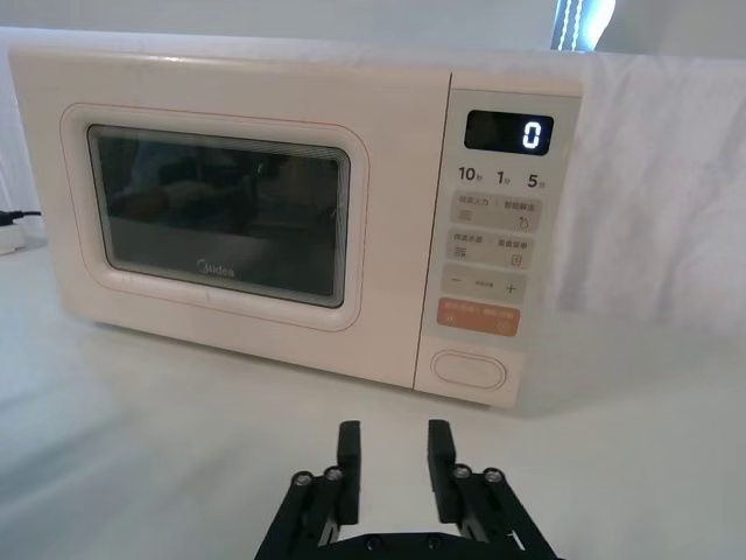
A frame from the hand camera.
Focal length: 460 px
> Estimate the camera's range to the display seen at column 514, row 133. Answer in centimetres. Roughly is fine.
29 cm
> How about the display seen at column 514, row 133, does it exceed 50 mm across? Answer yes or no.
No
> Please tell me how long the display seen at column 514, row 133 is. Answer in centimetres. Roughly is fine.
5 cm
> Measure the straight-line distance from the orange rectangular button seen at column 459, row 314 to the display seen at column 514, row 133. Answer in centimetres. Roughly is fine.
13 cm
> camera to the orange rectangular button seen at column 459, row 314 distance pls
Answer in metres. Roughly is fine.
0.34 m
